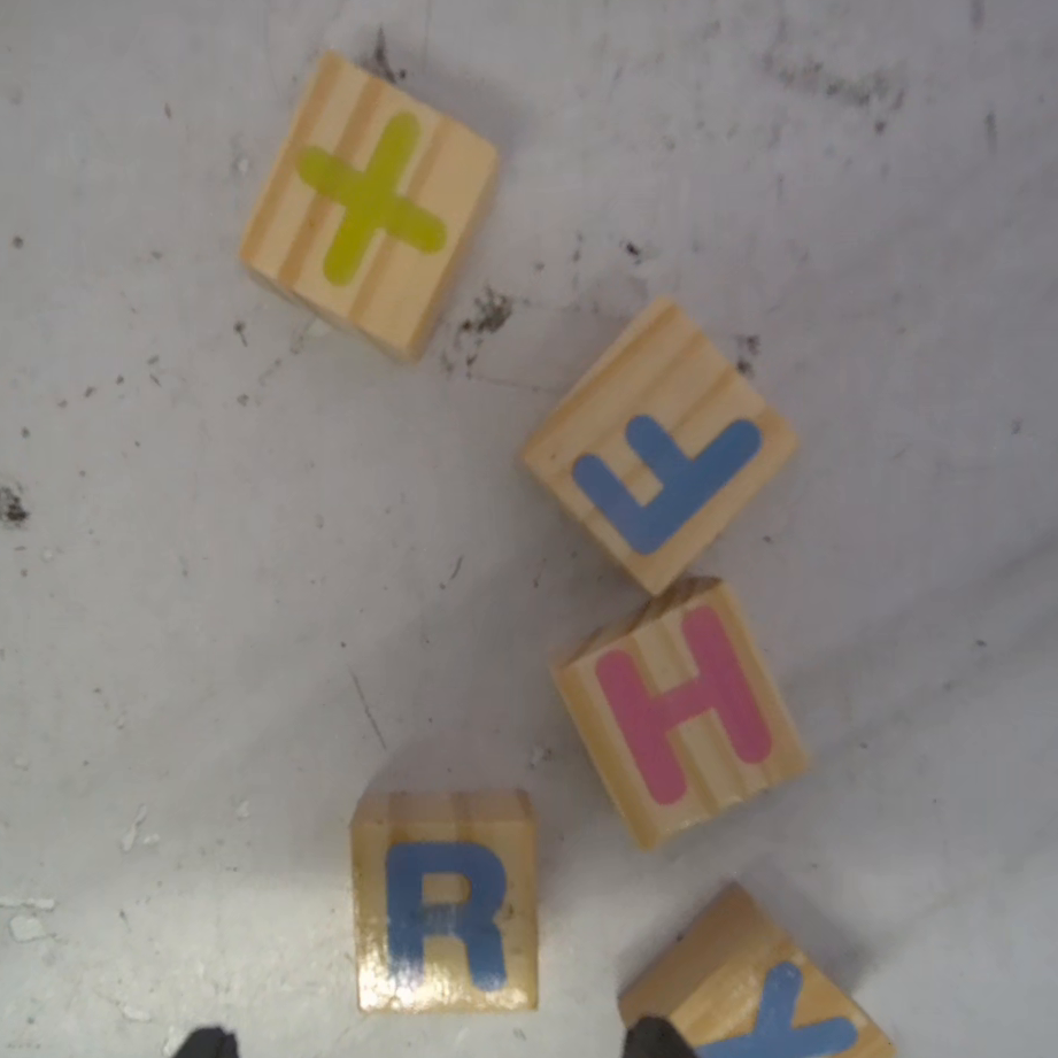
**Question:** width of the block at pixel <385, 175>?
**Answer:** 3.0 cm

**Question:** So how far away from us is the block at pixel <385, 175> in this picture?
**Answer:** 11.1 cm

